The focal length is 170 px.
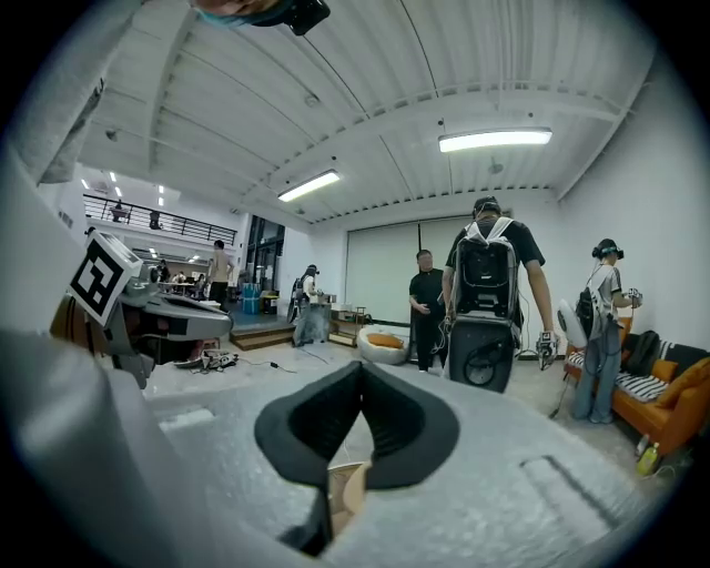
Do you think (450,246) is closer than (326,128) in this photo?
No

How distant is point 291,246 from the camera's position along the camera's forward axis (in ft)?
16.378

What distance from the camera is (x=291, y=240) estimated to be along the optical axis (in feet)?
16.449

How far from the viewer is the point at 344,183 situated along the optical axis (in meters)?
2.733

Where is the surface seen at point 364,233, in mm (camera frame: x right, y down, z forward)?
(162, -1168, 4004)

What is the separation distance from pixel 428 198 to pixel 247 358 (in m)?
4.345

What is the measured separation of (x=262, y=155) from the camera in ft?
6.324

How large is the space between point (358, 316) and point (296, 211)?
2.549 meters

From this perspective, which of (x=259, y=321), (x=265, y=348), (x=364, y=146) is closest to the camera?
(x=364, y=146)

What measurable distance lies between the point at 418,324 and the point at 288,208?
3.653 meters

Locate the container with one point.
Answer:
[345,494]

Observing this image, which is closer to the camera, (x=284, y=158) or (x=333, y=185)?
(x=284, y=158)

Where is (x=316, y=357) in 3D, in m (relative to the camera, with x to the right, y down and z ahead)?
(-0.685, 1.280, 2.602)

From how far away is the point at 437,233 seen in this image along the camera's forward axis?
10.336ft

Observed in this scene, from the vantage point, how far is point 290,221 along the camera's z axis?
157.55 inches

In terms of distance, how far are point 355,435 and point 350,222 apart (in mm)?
3947

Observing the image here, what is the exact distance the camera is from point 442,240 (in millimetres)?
3098

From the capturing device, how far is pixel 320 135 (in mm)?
1698
